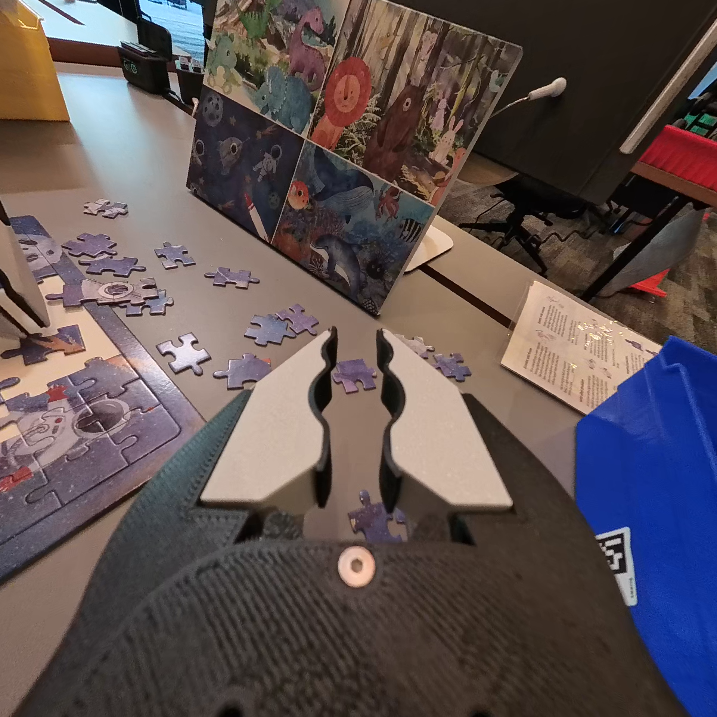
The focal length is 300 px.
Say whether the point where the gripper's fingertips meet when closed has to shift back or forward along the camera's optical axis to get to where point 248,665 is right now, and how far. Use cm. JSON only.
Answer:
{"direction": "back", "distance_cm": 11.3}

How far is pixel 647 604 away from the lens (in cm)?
14.1

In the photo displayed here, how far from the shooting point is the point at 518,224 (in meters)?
1.980

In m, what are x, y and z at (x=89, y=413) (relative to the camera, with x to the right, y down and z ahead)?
(-0.168, 0.034, 0.188)

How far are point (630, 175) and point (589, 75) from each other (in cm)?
139.7

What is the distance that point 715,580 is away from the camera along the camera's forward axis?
119mm

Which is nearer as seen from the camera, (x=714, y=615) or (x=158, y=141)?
(x=714, y=615)

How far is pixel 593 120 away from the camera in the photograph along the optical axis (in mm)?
224

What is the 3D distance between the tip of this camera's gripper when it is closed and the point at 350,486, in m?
0.108

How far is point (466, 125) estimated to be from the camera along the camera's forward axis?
233 mm

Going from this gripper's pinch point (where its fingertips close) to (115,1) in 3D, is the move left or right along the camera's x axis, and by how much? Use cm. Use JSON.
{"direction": "left", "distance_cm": 248.5}

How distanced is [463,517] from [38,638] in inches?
7.47

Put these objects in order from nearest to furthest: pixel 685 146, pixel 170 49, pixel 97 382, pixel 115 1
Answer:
1. pixel 97 382
2. pixel 170 49
3. pixel 685 146
4. pixel 115 1

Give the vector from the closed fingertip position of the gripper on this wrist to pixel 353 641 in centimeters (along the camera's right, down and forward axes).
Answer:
(-0.1, 5.4, -11.1)

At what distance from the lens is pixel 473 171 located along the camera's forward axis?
272mm

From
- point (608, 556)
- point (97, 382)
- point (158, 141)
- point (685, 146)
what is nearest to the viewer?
point (608, 556)

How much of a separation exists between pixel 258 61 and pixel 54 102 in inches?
12.89

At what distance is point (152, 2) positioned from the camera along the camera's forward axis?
14.485 ft

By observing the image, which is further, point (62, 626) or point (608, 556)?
point (608, 556)

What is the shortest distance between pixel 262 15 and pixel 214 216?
7.45 inches

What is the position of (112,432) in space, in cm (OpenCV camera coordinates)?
(-15.0, 4.5, 18.4)

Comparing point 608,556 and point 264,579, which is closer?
point 264,579

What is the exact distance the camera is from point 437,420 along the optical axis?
8.3cm

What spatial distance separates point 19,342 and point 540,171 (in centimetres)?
40.8

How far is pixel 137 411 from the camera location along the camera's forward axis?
19.5 cm

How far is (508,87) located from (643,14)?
0.267ft

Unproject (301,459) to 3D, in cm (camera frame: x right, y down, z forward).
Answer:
(-1.4, 2.4, 7.2)
